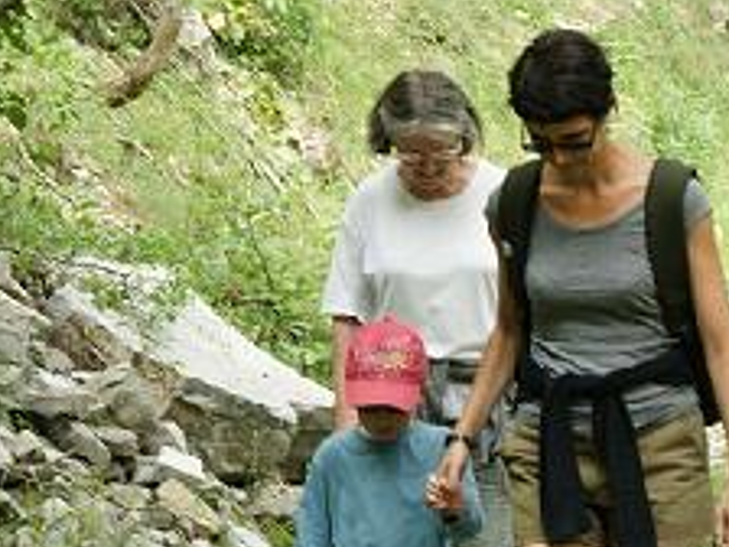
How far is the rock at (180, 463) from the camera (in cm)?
745.1
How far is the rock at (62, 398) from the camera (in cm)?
718.0
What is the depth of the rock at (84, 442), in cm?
709.4
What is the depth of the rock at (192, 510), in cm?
723.0
